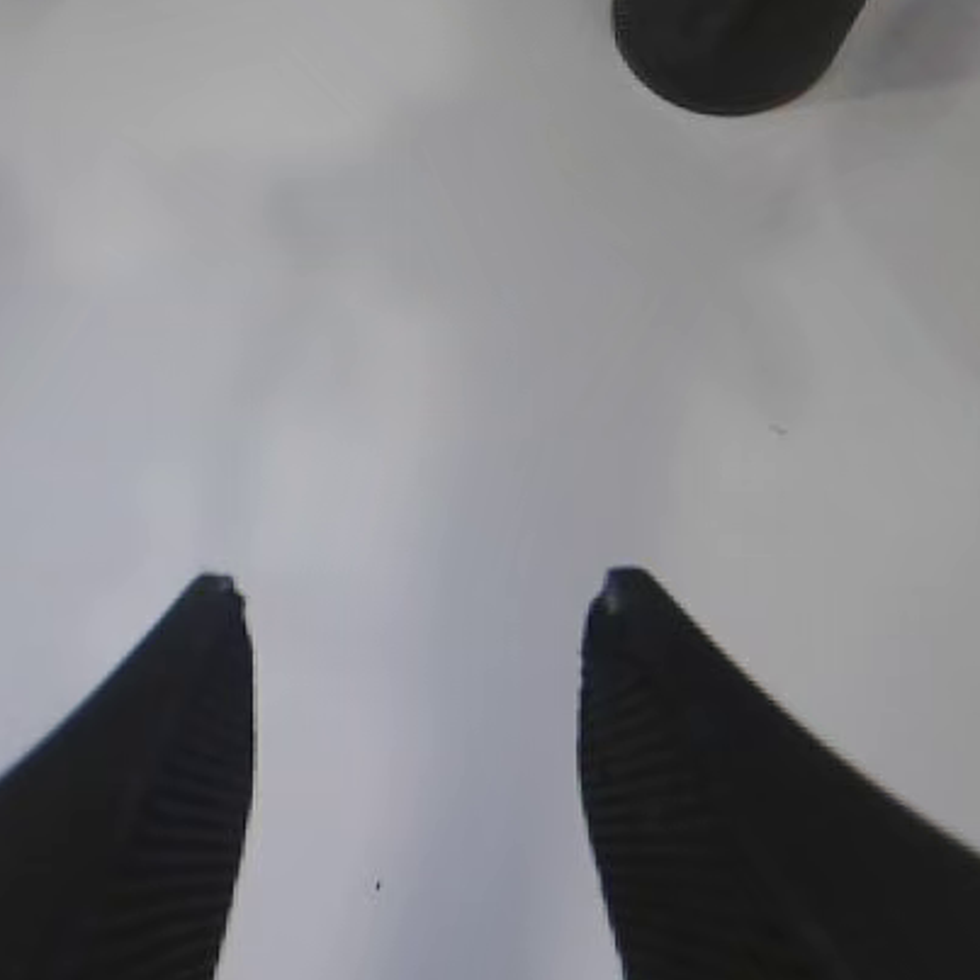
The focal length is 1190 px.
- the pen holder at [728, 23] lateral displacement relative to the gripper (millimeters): right 98
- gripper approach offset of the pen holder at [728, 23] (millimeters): 257
